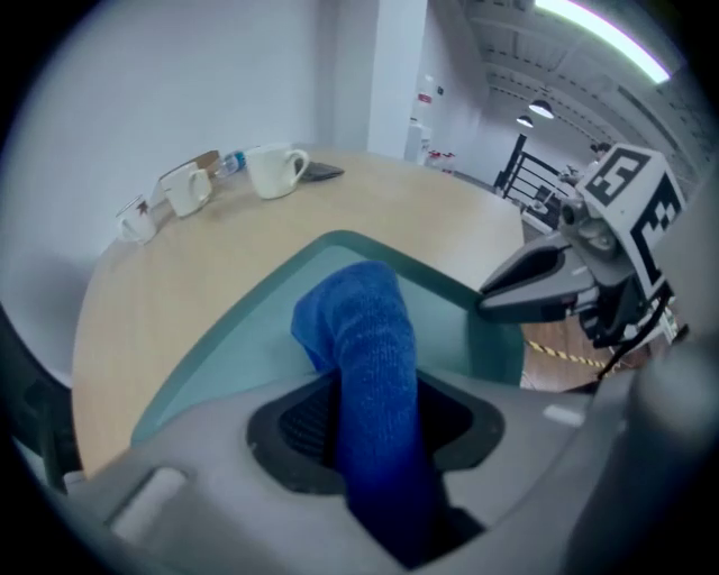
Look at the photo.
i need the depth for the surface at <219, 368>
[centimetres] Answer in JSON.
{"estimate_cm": 10}
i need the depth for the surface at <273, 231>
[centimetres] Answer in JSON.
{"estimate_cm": 21}
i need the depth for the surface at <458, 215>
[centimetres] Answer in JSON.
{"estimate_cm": 27}
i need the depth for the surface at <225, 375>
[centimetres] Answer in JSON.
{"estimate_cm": 10}
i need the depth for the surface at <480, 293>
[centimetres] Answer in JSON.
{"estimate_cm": 15}
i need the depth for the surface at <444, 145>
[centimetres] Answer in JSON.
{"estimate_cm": 225}
